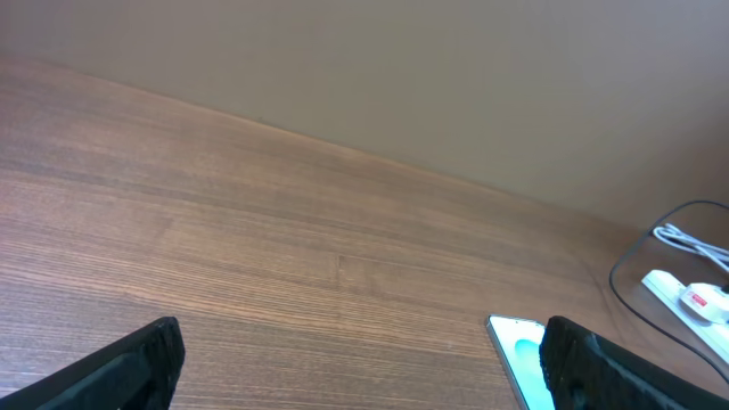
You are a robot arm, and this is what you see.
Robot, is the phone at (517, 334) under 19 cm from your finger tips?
no

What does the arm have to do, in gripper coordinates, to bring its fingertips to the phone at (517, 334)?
15.2 cm right, 20.4 cm down and 20.2 cm forward

